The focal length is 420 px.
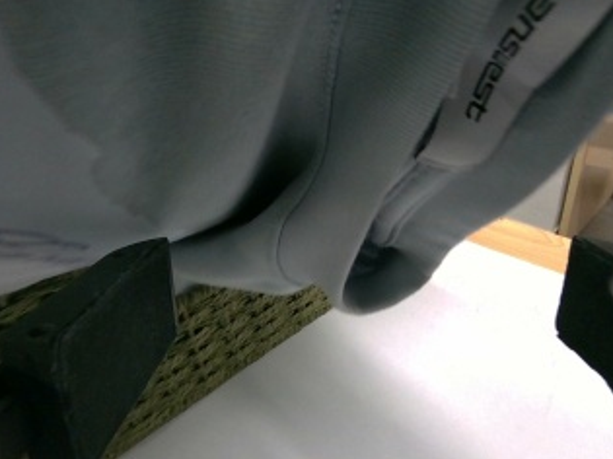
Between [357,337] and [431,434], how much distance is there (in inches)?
3.30

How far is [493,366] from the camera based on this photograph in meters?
0.257

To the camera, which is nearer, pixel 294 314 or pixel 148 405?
pixel 148 405

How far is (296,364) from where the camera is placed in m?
0.273

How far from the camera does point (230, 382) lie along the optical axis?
0.872 feet

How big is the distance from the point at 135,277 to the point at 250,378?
20.5 centimetres

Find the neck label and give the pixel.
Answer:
(503,61)

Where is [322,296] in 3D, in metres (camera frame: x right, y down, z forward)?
(0.012, 0.049, 0.307)

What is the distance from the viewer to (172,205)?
9.8cm

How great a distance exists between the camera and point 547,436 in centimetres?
21.4

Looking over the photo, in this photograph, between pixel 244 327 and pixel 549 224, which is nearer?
pixel 244 327

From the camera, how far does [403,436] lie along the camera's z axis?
0.729 feet

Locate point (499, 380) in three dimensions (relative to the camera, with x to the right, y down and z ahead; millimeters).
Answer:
(116, 91, 247)

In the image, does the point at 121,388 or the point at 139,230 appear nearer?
the point at 121,388

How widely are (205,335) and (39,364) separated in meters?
0.189

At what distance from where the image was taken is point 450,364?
0.858ft

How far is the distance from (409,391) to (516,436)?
6.0 cm

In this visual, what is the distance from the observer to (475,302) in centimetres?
31.0
